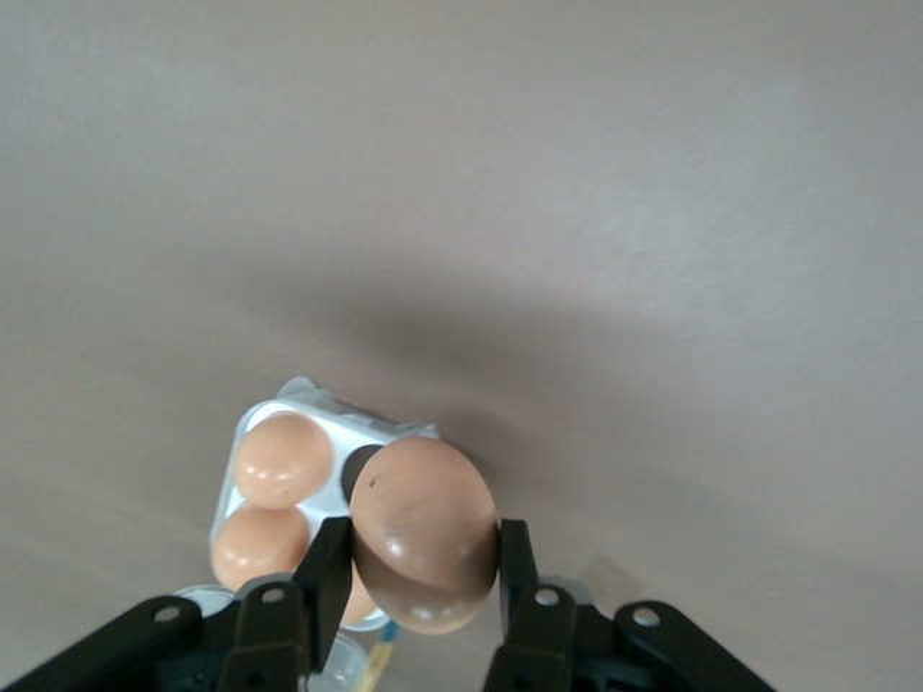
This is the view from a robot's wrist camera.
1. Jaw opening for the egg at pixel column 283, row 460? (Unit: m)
0.044 meters
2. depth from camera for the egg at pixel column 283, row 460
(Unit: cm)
24.6 centimeters
